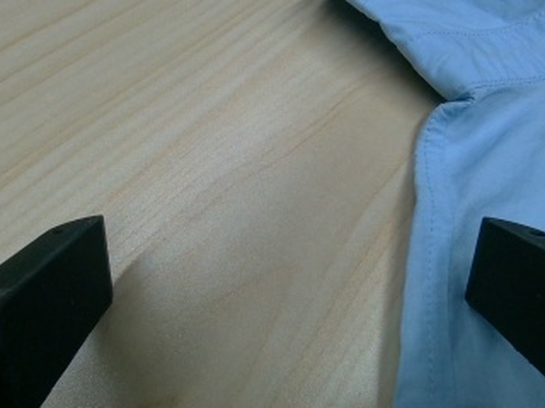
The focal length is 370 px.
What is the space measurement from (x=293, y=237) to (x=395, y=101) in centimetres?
6.2

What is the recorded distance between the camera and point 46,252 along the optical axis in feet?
0.21

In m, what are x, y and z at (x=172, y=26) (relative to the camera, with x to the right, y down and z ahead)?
(-0.039, -0.069, 0.142)

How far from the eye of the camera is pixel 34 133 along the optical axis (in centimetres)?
11.6

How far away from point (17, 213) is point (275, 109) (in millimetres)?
85

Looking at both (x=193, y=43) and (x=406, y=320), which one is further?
(x=193, y=43)

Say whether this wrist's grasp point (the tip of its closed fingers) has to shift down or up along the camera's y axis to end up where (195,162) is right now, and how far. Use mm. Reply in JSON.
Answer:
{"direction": "up", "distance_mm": 20}

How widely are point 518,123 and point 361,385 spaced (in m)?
0.10

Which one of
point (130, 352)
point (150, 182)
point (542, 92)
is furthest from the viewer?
point (542, 92)

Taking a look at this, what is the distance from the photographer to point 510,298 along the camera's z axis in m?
0.08

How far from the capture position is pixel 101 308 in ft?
0.27

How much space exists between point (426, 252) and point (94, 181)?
98 mm

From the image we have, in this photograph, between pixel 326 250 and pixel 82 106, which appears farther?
pixel 82 106

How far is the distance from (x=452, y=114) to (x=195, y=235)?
3.59 inches

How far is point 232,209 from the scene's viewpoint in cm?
10.7

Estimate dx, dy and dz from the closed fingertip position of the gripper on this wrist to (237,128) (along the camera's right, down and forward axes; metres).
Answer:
(-0.016, -0.032, 0.006)

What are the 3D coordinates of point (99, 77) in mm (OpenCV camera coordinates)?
(-62, -45, 129)

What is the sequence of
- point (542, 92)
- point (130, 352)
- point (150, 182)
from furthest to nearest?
point (542, 92) > point (150, 182) > point (130, 352)

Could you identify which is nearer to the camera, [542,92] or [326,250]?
[326,250]

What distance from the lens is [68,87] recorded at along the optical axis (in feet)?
0.41

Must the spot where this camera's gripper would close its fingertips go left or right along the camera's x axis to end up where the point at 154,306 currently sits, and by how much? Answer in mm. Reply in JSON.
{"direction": "left", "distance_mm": 35}

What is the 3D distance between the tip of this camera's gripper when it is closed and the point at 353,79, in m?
0.06

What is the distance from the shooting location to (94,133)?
11.7 centimetres

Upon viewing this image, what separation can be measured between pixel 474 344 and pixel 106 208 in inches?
4.07

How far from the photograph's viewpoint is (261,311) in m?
0.09

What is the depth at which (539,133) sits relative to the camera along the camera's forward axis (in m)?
0.12

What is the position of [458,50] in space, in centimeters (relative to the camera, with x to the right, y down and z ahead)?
(6.5, -5.4, 13.1)
